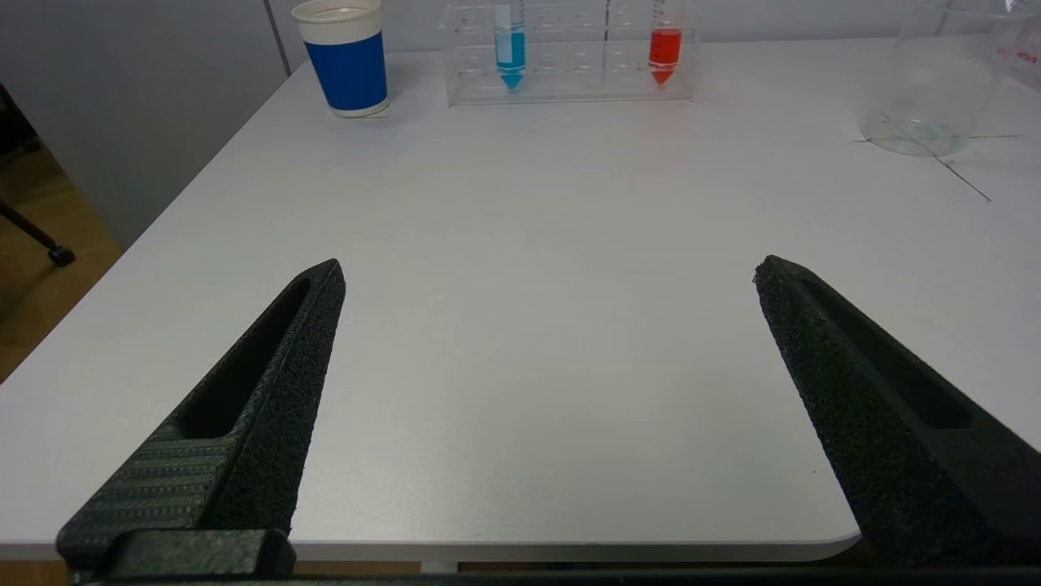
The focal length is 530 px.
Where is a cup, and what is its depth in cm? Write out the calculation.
Pixel: (345, 54)
Endpoints: (310, 60), (384, 54)
Size in pixels = sqrt((384 - 310)^2 + (60 - 54)^2) = 74 px
Real size ≈ 6.7 cm
Depth = focal length * real size / size in pixels = 530 * 6.7 / 74 = 48.0 cm
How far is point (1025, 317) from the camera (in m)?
0.284
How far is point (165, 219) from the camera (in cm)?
39.9
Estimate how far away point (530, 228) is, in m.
0.366
